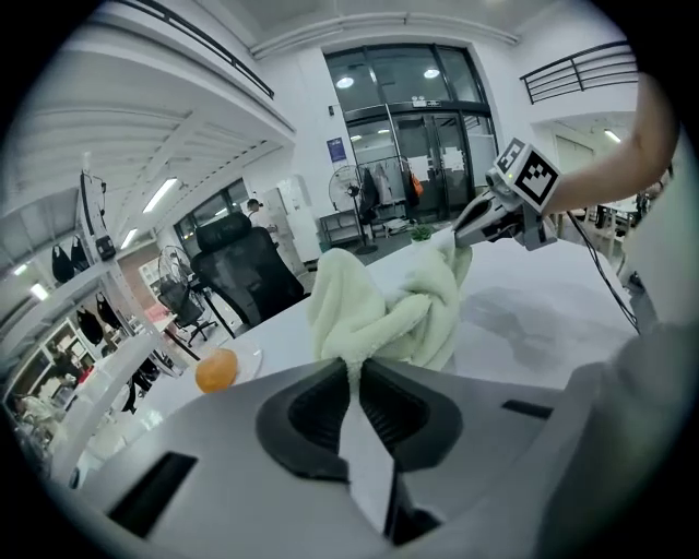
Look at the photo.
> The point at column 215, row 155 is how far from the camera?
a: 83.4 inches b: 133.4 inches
a
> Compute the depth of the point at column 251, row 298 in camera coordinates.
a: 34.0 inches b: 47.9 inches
a
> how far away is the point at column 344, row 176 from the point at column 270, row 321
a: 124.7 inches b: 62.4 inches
a
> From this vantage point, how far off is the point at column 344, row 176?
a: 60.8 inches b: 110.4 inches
b
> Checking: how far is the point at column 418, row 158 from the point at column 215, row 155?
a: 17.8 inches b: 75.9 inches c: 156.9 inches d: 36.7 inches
c
